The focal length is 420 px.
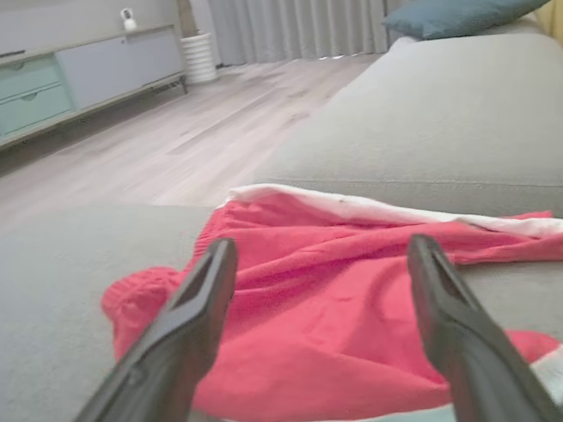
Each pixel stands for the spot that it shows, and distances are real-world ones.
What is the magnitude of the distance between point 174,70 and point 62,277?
2.989 meters

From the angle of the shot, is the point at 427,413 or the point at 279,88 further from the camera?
the point at 279,88

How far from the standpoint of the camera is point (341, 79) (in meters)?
2.815

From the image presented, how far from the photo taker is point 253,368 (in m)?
0.212

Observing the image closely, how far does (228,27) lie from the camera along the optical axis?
13.245ft

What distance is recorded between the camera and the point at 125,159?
2010mm

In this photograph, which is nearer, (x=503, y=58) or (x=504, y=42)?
(x=503, y=58)

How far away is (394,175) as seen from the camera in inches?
22.19

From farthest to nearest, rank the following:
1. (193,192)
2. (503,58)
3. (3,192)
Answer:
(3,192), (193,192), (503,58)

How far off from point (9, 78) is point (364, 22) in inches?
101.71

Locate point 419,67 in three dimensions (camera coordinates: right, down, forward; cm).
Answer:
(33.8, -35.3, 102.0)

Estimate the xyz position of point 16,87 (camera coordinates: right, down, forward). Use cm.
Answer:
(-127.2, -59.7, 213.8)

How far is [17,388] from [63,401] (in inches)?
1.76

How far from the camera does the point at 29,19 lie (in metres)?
2.524

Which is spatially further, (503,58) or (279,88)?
(279,88)

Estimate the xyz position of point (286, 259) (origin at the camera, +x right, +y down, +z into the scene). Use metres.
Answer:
(0.004, 0.033, 0.292)

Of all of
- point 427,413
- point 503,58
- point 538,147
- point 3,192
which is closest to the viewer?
point 427,413

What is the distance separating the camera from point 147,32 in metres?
2.860

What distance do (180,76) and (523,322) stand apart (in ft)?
10.735

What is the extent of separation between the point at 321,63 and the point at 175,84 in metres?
1.197

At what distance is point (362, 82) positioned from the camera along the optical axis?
3.288 ft

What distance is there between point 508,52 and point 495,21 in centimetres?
50.6

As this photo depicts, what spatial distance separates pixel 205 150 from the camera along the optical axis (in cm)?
192.2
